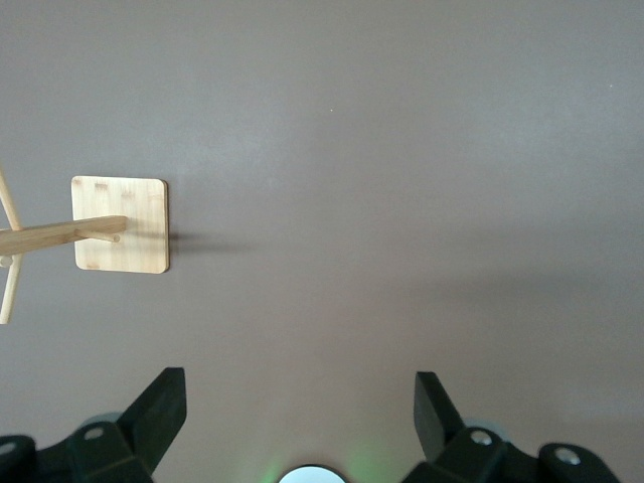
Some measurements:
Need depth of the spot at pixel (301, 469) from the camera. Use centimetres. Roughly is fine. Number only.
72
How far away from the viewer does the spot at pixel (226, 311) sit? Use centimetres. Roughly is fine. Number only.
68
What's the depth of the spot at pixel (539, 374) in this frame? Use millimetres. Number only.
675
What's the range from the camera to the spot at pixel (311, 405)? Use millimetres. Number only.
700
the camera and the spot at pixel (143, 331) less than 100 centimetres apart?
yes
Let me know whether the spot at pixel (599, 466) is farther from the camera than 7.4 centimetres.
yes
